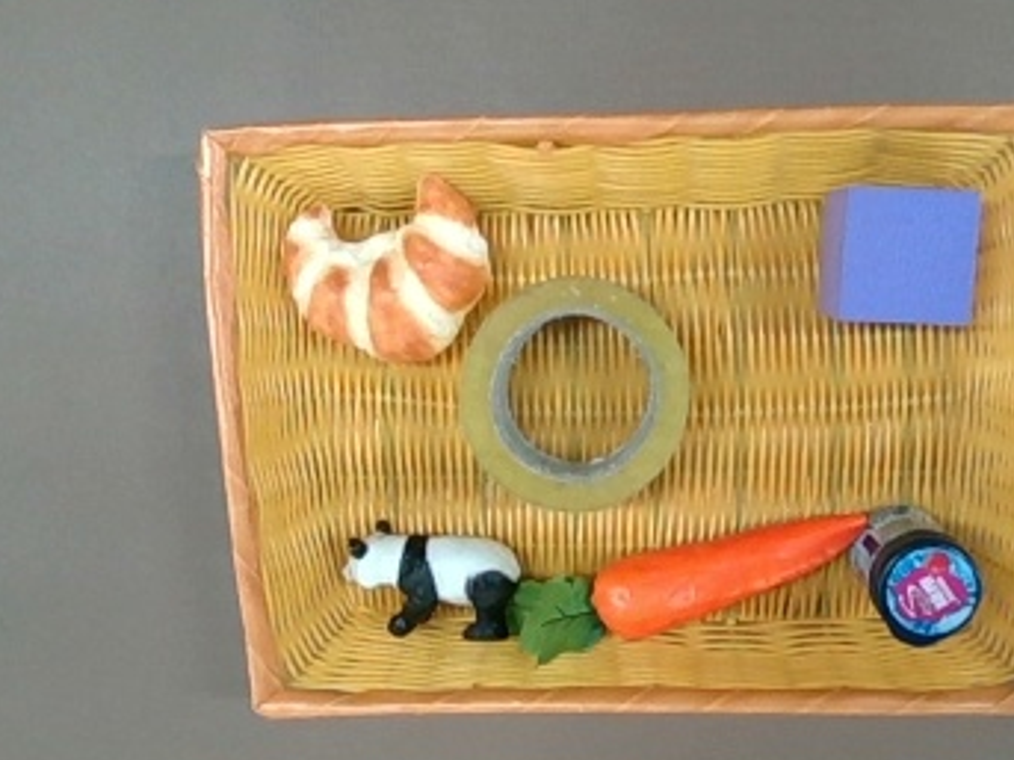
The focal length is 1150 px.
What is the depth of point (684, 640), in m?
0.59
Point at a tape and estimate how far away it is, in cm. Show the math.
Pixel: (566, 486)
Edge pixels: (574, 279), (574, 510)
Size in pixels = 510 - 279 = 231 px
True size ≈ 11.1 cm
Depth = focal length · true size / size in pixels = 1150 · 11.1 / 231 = 55.3 cm
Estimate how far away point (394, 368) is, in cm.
59.2
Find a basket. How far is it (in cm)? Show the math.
Pixel: (820, 415)
Edge pixels: (636, 117), (638, 709)
Size in pixels = √((638 - 636)² + (709 - 117)²) = 592 px
True size ≈ 27.7 cm
Depth = focal length · true size / size in pixels = 1150 · 27.7 / 592 = 53.8 cm
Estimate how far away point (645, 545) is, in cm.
60.0
